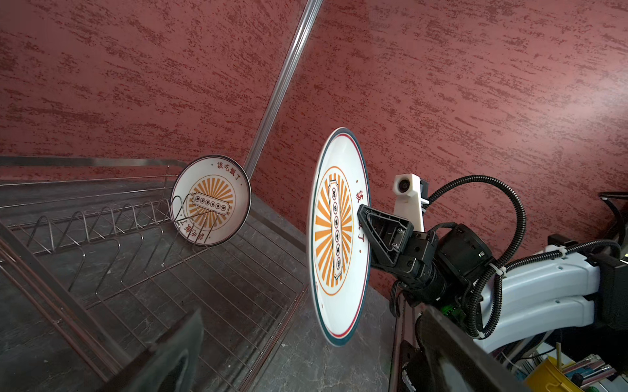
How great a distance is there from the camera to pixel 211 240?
0.446m

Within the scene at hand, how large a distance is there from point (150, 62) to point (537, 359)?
1207 millimetres

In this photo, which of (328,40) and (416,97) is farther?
(328,40)

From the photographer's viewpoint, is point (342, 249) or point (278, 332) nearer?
point (342, 249)

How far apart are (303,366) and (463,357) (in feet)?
1.190

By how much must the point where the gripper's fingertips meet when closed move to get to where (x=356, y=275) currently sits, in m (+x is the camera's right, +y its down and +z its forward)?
(0.051, 0.033, 0.151)

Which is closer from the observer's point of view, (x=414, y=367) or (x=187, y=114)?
(x=414, y=367)

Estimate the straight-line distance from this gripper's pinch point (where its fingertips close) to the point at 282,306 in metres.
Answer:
0.385

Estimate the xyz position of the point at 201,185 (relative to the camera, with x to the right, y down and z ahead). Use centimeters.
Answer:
(-23.7, -1.9, 47.6)

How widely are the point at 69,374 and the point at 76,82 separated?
45.4 centimetres

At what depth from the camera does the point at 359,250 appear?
0.872 ft

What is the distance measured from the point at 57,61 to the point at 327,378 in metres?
0.679

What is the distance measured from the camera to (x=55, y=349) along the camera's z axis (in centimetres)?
23.7

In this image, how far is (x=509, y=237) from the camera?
605mm

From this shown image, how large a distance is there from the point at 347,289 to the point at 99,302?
326 millimetres

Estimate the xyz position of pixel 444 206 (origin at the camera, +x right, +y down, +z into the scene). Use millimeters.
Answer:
(400, 32, 665)

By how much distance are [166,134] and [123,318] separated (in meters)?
0.455

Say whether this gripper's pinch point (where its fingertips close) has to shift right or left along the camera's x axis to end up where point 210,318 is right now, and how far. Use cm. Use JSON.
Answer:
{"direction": "left", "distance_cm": 15.8}

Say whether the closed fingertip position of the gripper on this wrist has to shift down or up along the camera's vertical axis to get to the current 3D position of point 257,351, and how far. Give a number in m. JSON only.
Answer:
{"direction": "down", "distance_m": 0.175}

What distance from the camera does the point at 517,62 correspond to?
57.8cm

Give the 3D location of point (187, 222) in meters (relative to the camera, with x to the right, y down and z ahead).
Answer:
(-0.259, 0.055, 0.462)

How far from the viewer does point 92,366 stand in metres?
0.230

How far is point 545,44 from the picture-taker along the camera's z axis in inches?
21.87

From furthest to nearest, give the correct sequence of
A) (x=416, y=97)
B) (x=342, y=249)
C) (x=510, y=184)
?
(x=416, y=97) → (x=510, y=184) → (x=342, y=249)

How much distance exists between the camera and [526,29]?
0.568 m

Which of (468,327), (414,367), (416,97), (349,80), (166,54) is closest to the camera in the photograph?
(468,327)

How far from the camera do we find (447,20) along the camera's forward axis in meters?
0.637
